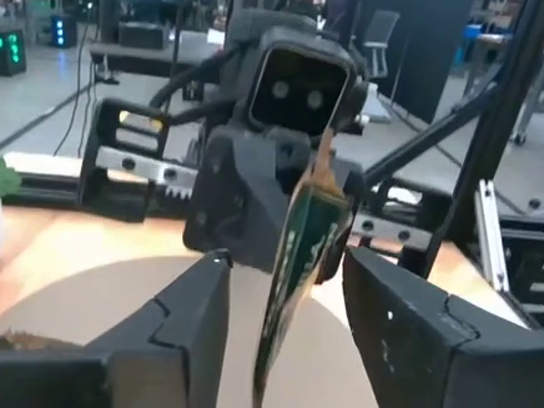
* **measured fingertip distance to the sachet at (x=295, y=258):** 0.8 inches
